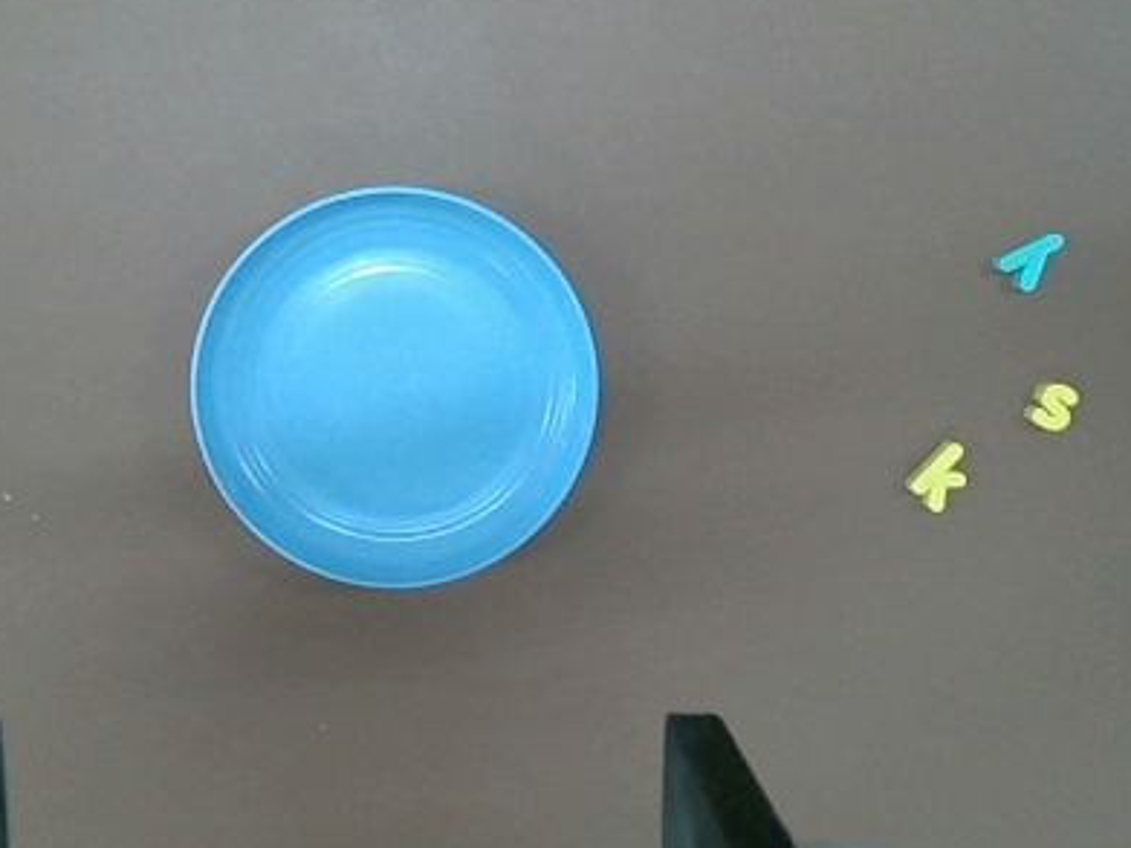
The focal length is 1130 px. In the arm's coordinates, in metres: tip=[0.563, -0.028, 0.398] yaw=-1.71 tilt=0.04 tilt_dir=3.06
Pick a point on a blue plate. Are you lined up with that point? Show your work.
Blue plate: pixel (394, 363)
Going straight down, the gripper lands at: (385, 336)
Gap right in the image ≈ 0.004 m
Gap up in the image ≈ -0.014 m
Image right, in the arm's axes = (cos(yaw), sin(yaw)) = (cos(-1.71), sin(-1.71)) = (-0.139, -0.990)
Image up, in the arm's axes = (-sin(yaw), cos(yaw)) = (0.990, -0.139)
Move = gap right * image right + gap up * image up = 0.004 * (-0.139, -0.990) + (-0.014) * (0.990, -0.139) = (-0.014, -0.002) m
Target = tip + move = (0.563, -0.028) + (-0.014, -0.002) = (0.549, -0.030) m
Length of the move = sqrt((-0.014)^2 + (-0.002)^2) = 0.014 m
Lined up (within 0.02 m)? 0.014 < 0.02, so yes
